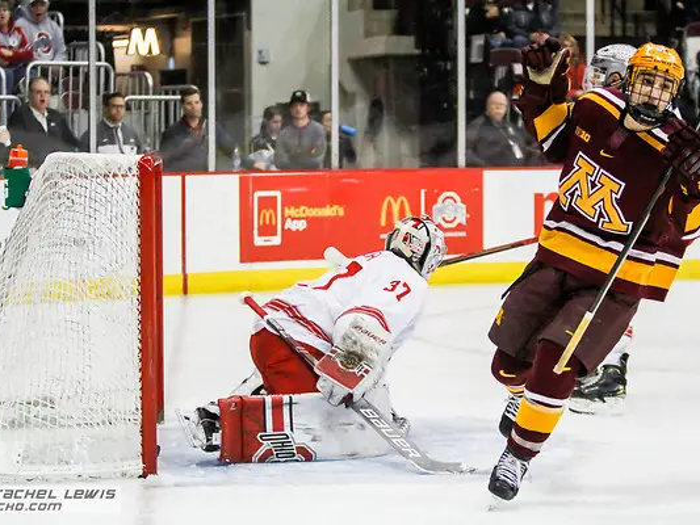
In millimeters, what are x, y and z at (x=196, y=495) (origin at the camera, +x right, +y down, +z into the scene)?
(-388, 589, 7542)

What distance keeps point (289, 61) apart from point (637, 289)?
35.7 feet

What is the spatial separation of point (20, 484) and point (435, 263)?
59.2 inches

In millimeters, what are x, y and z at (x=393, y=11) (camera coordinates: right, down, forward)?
(275, -1596, 18939)

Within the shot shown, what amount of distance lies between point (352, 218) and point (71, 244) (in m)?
9.48

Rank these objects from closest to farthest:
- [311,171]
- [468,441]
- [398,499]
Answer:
[398,499] → [468,441] → [311,171]

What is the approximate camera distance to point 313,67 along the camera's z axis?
1844 centimetres

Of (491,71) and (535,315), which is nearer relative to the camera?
(535,315)

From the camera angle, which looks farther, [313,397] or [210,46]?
[210,46]

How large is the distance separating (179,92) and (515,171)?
2104 millimetres

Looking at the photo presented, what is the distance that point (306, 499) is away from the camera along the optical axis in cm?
752

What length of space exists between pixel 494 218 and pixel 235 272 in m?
1.93

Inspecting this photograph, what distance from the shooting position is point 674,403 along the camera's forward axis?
10.6 m

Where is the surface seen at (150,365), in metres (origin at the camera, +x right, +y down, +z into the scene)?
(-0.51, 0.27, 7.70)

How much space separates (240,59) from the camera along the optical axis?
18.1m

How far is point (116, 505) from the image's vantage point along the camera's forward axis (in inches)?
287

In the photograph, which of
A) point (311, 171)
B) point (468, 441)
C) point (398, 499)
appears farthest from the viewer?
point (311, 171)

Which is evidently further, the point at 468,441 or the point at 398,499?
the point at 468,441

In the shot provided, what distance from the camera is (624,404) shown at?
413 inches

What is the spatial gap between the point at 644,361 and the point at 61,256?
4919 millimetres

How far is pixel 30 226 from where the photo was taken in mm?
7868

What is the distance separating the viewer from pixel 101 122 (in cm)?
1715

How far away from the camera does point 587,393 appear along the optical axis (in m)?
10.2
